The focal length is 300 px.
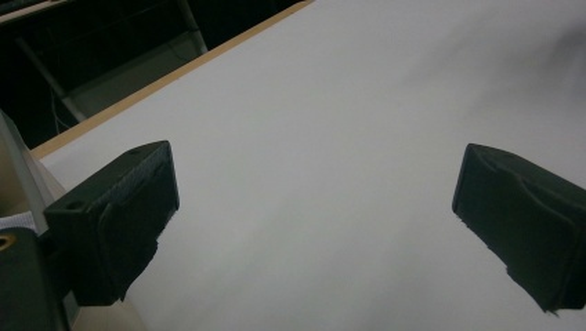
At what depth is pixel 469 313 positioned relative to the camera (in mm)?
135

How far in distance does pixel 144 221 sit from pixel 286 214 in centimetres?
13.1

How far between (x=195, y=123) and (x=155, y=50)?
1.61 m

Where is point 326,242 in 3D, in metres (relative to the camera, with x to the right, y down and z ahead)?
(0.020, 0.046, 0.179)

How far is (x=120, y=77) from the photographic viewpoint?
1550 millimetres

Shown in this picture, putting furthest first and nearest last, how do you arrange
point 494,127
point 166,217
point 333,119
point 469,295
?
point 333,119, point 494,127, point 469,295, point 166,217

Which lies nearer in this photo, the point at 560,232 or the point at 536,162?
the point at 560,232

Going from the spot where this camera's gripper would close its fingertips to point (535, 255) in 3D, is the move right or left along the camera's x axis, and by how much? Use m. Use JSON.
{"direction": "right", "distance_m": 0.044}

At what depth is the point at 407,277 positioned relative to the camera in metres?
0.15

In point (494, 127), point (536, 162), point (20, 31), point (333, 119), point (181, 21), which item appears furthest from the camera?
point (181, 21)

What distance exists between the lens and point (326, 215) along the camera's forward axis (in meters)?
0.19

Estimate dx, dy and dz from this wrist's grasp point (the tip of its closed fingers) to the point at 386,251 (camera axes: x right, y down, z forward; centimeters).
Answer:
(4.2, 4.6, 5.5)

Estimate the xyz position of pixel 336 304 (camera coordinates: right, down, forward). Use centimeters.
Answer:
(2.2, 7.0, 15.1)

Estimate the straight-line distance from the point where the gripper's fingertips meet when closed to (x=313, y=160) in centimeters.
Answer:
12.5

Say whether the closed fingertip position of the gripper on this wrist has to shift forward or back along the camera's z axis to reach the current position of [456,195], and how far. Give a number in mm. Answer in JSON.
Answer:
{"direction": "back", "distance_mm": 22}

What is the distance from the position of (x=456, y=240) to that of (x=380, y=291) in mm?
52

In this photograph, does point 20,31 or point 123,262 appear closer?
point 123,262

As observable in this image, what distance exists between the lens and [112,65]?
61.56 inches

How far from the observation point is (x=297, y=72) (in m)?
0.36

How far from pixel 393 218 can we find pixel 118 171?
0.501 feet

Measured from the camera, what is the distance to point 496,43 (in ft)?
1.03

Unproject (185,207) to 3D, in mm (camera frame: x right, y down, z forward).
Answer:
(-81, 32, 228)

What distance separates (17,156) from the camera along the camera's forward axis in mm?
149

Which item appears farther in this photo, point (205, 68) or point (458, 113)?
point (205, 68)

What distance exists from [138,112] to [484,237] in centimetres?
39.6

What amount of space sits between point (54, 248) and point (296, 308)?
120 millimetres

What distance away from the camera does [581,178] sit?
6.82 inches
